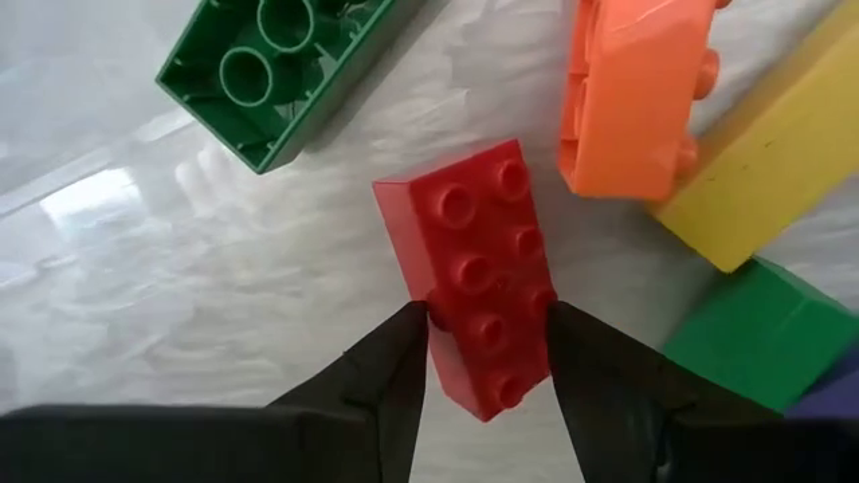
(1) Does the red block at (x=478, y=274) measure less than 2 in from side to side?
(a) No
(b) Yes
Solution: b
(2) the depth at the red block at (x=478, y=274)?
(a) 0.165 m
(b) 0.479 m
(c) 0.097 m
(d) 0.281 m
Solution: c
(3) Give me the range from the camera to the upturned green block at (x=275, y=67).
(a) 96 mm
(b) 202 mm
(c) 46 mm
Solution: a
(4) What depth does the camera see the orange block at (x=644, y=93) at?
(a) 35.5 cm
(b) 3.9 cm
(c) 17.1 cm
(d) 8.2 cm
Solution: d
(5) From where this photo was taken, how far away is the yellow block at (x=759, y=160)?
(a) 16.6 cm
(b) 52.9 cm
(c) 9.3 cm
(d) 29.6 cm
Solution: c
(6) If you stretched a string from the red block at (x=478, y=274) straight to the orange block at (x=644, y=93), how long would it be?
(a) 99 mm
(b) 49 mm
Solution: b
